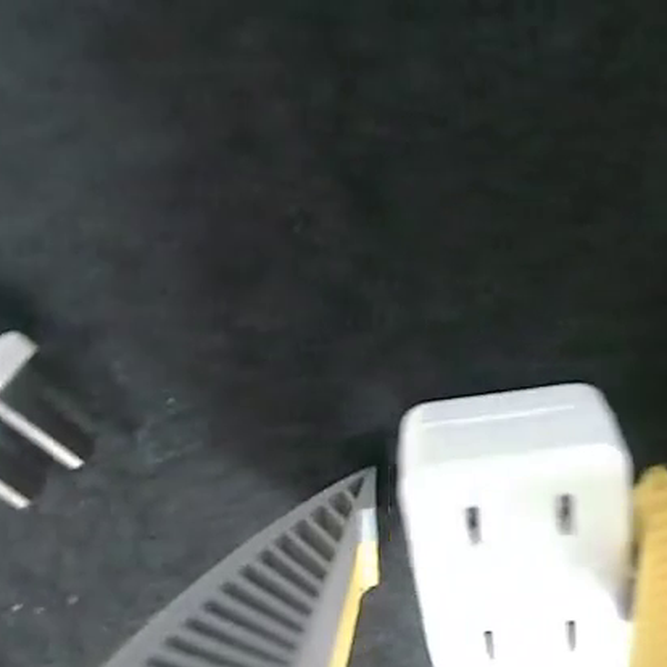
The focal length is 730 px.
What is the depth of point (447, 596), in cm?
10.0
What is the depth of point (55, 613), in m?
0.133
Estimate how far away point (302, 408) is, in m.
0.114
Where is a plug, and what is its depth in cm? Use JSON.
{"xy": [516, 479], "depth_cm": 9.3}
